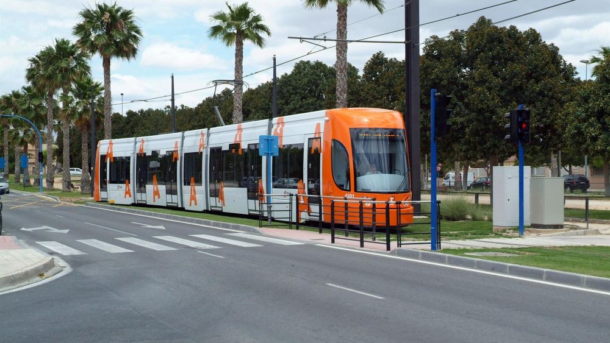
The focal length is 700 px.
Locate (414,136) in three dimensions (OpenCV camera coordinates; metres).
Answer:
(3.87, -1.23, 24.67)

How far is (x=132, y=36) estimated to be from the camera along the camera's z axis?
47.6m

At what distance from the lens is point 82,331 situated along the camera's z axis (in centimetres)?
786

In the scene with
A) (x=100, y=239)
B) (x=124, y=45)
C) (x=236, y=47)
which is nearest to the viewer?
(x=100, y=239)

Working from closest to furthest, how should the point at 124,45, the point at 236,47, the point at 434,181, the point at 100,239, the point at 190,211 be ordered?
the point at 434,181, the point at 100,239, the point at 190,211, the point at 236,47, the point at 124,45

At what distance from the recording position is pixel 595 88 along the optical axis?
26469 mm

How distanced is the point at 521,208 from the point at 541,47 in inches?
652

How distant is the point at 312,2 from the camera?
29750 millimetres

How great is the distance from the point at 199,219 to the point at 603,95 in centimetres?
1567

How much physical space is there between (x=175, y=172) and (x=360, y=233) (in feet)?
54.7

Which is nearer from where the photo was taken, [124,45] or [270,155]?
[270,155]

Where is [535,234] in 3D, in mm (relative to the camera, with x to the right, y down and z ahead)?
(6615, 1800, 20016)

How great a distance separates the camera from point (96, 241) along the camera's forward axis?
60.7ft

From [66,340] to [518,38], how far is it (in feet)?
100

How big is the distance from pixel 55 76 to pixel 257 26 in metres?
22.7

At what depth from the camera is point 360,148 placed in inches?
811

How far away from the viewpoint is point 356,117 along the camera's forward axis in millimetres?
20906

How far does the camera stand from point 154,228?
22.6 m

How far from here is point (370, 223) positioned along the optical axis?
1788cm

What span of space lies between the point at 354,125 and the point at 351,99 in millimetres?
30877

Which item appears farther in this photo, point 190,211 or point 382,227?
point 190,211

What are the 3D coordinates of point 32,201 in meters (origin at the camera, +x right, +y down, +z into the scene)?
(-17.23, 1.89, 44.19)

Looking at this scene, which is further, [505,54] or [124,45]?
[124,45]
